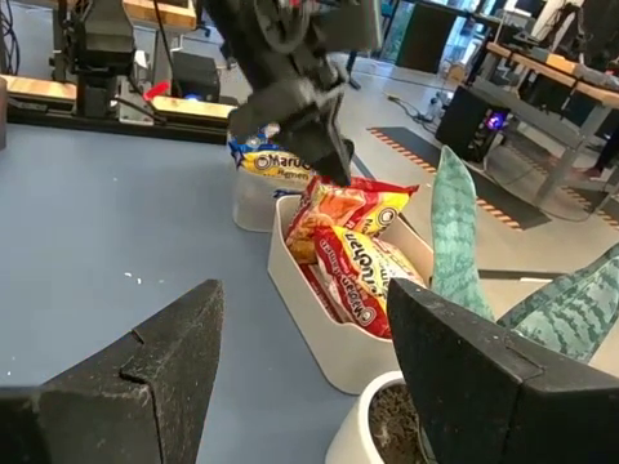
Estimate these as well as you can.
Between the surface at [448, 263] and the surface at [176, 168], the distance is 46.1cm.
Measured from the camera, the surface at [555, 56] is 274.4cm away.
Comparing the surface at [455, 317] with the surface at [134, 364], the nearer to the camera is the surface at [134, 364].
